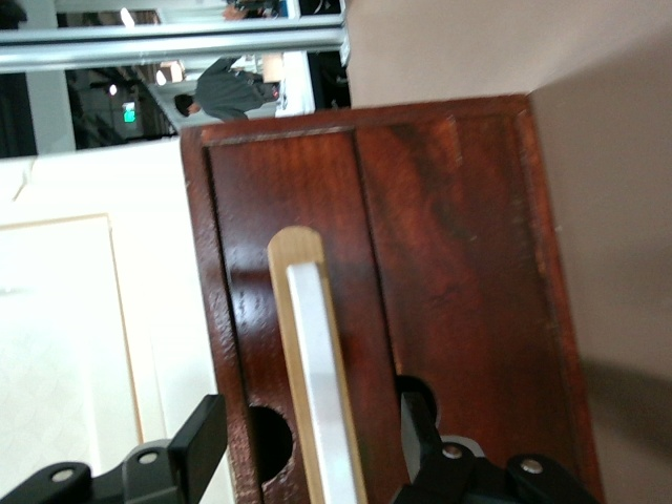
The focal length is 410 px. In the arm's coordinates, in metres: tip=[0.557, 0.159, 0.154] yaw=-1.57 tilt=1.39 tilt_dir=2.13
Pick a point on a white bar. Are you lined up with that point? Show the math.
White bar: at (320, 387)
Going straight down, the gripper lands at: (652, 315)
Error right in the image ≈ -0.012 m
Error up in the image ≈ -0.022 m
Image right, in the arm's axes = (cos(yaw), sin(yaw)) = (cos(-1.57), sin(-1.57)) = (0.001, -1.000)
Image up, in the arm's axes = (-sin(yaw), cos(yaw)) = (1.000, 0.001)
Move = error right * image right + error up * image up = -0.012 * (0.001, -1.000) + (-0.022) * (1.000, 0.001) = (-0.022, 0.012) m
Goal = tip + move = (0.557, 0.159) + (-0.022, 0.012) = (0.535, 0.171) m
Length of the move = sqrt((-0.022)^2 + 0.012^2) = 0.025 m
Lined up (within 0.02 m)? 0.025 >= 0.02, so no
